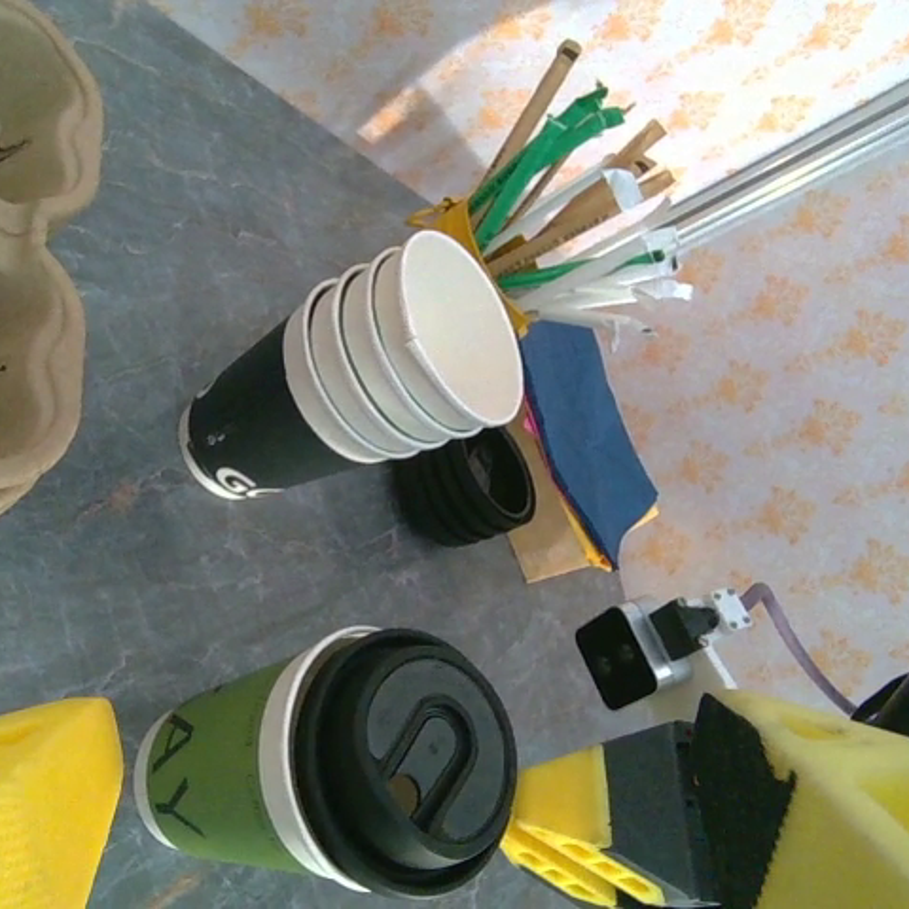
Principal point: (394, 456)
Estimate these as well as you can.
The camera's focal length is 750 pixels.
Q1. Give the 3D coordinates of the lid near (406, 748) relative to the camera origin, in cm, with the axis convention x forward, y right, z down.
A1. [23.9, 0.4, 9.4]

